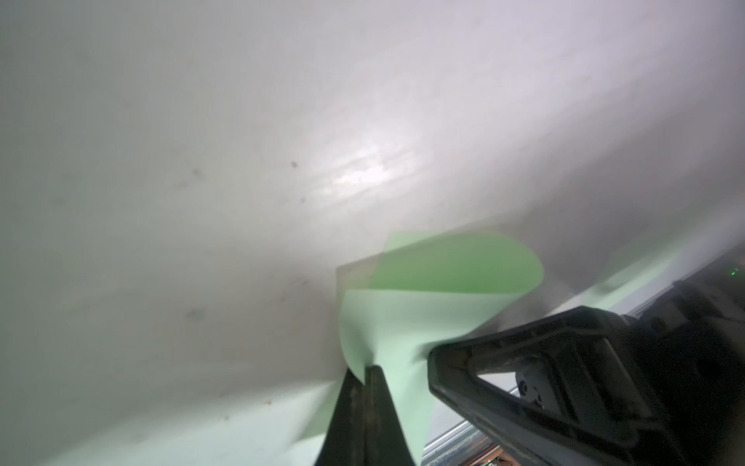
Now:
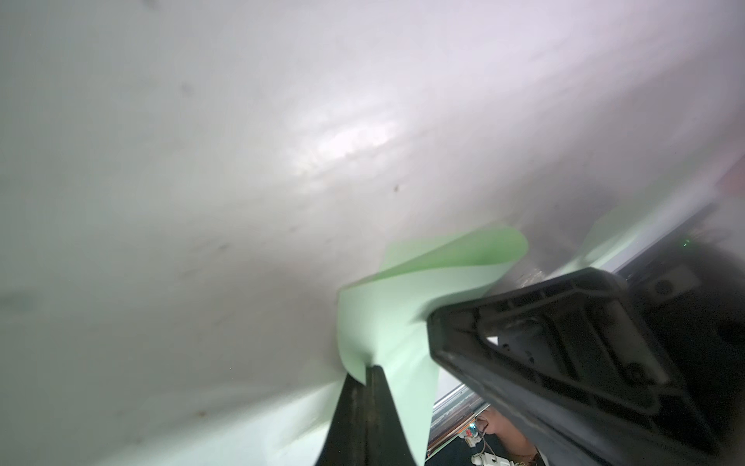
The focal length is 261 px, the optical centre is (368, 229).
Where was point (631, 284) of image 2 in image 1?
[640, 314]
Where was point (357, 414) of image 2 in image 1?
on the gripper
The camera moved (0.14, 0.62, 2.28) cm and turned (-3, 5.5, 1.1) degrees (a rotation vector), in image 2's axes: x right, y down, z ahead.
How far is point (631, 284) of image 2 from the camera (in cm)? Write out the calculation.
Match in image 1: (640, 314)
Lens distortion: small
Without the rotation = (640, 314) rotated by (3, -5.5, -1.1) degrees = (590, 288)
Disparity in x = 590 - 631 = -41 px
Pixels from centre = 590 - 368 = 222 px
Depth = (focal length * move right - pixels from centre * move ahead) / disparity = (261 * 0.14 - 222 * 2.28) / (-41) = (36.54 - 506.16) / (-41) = -469.62 / (-41) = 11.5 cm
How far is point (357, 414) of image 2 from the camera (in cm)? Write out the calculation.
Match in image 1: it moves with the camera, so can't triangulate
Estimated depth: about 7.0 cm
